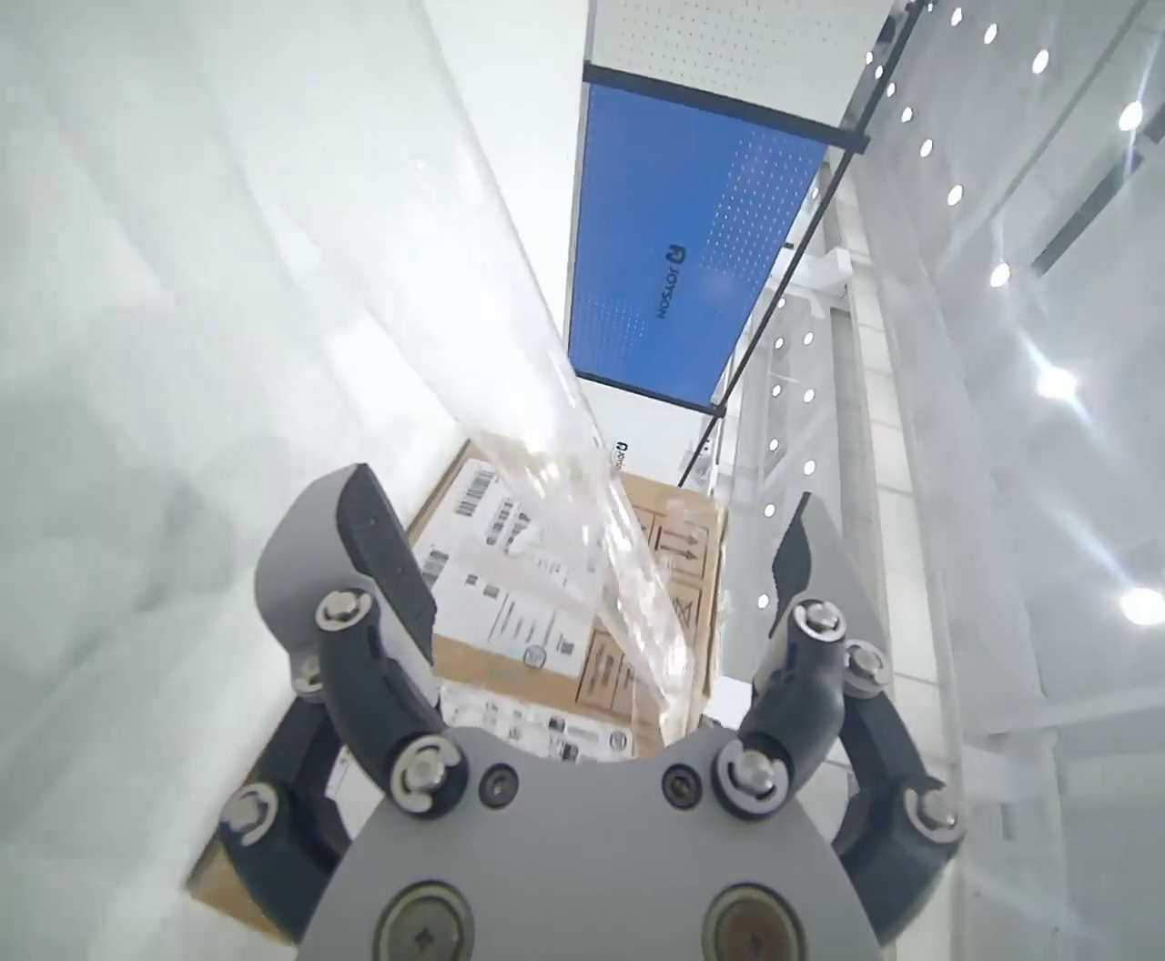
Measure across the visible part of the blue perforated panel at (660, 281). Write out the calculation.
Physical size ≈ 140.3 cm
Edges: (630, 390), (709, 112)
Apparent size = √((709 − 630)² + (390 − 112)²) = 289 px
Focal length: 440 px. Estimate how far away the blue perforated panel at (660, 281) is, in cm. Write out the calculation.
Distance = focal length × physical size / apparent size = 440 × 140.3 / 289 = 213.6 cm
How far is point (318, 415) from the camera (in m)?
0.140
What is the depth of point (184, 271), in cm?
8.6
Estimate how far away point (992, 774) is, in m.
3.745
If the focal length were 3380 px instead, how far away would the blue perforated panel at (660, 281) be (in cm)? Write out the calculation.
Distance = focal length × physical size / apparent size = 3380 × 140.3 / 289 = 1640.9 cm
